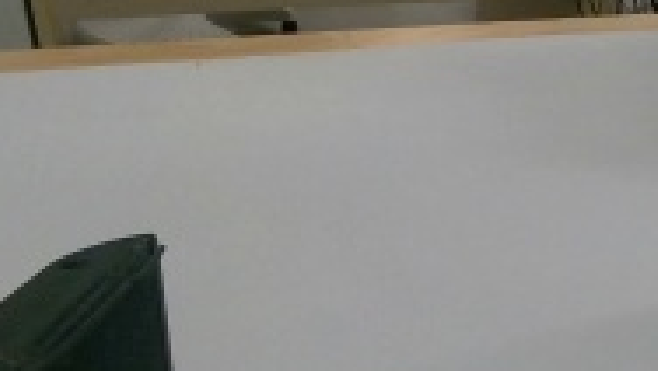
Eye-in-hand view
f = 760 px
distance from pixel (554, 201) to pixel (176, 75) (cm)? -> I get 21.7 cm.
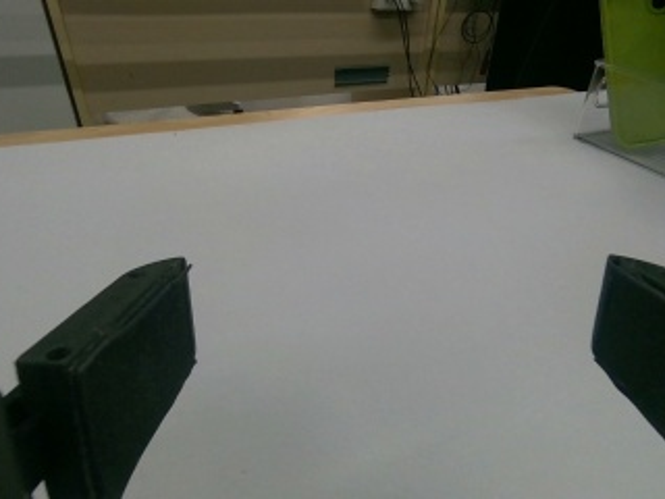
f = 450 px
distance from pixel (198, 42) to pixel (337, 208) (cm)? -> I get 124.4 cm.
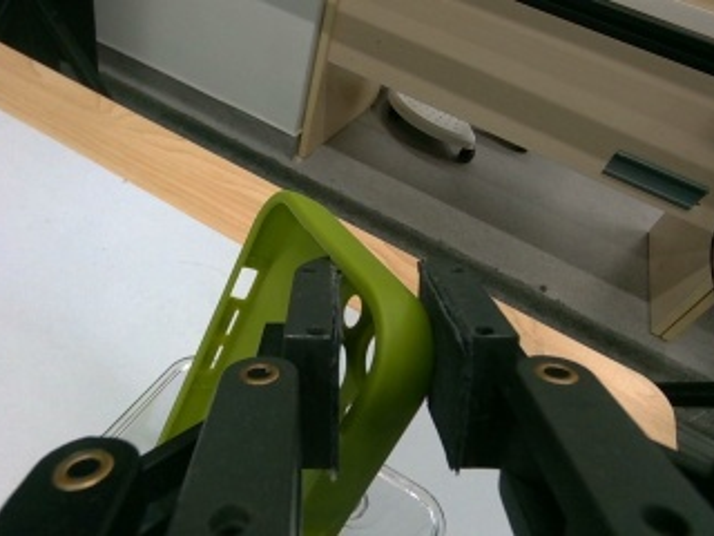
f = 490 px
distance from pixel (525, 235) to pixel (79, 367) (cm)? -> I get 155.1 cm.
